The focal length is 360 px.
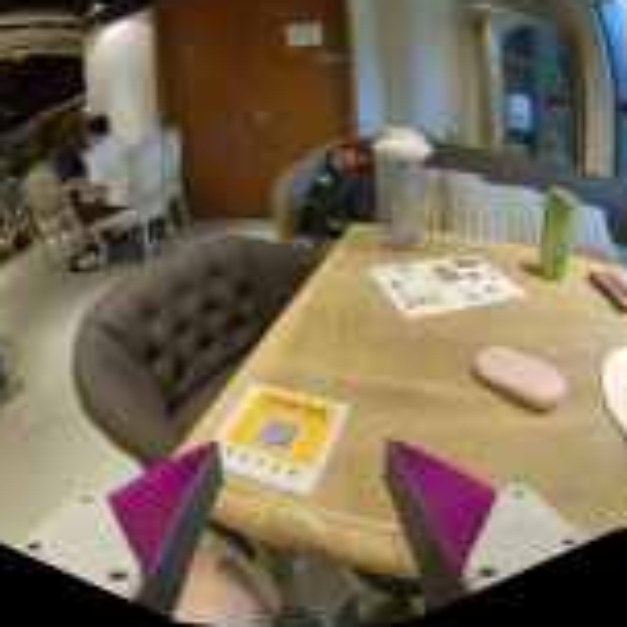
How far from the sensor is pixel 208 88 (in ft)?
9.110

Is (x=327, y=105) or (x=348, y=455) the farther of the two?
(x=327, y=105)

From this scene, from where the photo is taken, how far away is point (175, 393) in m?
0.659

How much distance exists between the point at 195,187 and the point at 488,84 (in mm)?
2808

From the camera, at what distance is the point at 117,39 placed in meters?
2.514

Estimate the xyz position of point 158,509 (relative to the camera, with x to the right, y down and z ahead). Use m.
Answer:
(-0.047, 0.062, 0.093)

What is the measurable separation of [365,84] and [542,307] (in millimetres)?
2776

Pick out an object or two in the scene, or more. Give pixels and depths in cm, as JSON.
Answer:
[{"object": "grey armchair", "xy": [183, 327], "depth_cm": 70.8}, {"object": "green bottle", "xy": [558, 233], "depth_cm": 47.9}, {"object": "wooden table", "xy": [410, 365], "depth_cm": 36.6}, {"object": "QR code", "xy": [286, 431], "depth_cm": 30.0}, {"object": "pink mouse", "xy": [521, 377], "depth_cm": 30.8}, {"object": "grey jug", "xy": [398, 187], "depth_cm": 55.4}]

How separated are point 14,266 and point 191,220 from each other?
2.050 m

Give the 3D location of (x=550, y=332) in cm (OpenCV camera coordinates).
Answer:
(31.2, 2.5, 39.7)

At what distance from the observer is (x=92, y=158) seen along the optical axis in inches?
81.20

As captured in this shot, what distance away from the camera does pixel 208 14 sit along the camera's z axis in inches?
94.40

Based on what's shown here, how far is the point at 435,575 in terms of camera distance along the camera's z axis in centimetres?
7.6

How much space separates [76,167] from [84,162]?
90 mm

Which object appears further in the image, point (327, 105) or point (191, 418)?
point (327, 105)

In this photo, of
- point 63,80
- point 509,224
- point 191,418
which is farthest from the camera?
point 63,80

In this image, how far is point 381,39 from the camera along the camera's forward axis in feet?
7.485

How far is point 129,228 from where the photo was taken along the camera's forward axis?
107.36 inches
